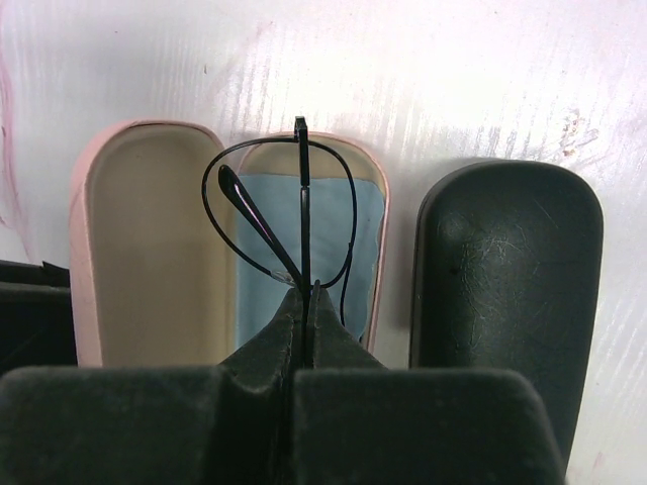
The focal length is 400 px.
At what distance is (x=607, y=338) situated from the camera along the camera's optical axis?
0.165 m

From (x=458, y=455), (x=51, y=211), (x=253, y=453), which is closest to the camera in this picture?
(x=458, y=455)

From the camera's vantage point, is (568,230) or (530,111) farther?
(530,111)

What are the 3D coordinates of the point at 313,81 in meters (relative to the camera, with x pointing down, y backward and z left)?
(-0.064, -0.155, 0.005)

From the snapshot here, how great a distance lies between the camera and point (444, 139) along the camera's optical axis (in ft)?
0.505

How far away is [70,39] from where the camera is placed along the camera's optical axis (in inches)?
6.46

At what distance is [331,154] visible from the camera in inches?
6.17

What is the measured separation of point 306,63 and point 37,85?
0.120 metres

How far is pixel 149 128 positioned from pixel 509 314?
129 mm

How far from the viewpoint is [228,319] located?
6.76 inches

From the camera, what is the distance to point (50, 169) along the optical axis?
18.1cm

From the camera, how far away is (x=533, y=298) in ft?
0.426

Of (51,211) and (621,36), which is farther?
(51,211)

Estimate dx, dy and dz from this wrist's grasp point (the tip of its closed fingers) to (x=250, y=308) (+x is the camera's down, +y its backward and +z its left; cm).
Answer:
(0.8, -2.1, 2.7)

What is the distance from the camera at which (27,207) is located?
0.188 meters

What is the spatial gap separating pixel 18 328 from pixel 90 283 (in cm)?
2.9

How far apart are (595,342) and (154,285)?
0.582ft

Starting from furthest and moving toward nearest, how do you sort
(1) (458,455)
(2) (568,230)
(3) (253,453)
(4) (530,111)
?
(4) (530,111)
(2) (568,230)
(3) (253,453)
(1) (458,455)

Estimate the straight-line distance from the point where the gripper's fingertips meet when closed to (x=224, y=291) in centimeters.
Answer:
4.1

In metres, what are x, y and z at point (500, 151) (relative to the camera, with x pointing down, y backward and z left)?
(-0.036, -0.152, -0.067)

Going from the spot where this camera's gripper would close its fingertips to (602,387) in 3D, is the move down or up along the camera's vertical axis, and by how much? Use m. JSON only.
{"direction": "down", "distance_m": 0.043}

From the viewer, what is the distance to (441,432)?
0.030 m

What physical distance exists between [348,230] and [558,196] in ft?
0.247

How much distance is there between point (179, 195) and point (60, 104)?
85mm

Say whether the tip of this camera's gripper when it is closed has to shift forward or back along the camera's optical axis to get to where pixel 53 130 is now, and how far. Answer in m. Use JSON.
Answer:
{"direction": "forward", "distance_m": 0.027}

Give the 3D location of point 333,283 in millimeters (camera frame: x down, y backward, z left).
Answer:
(16, -167, -3)
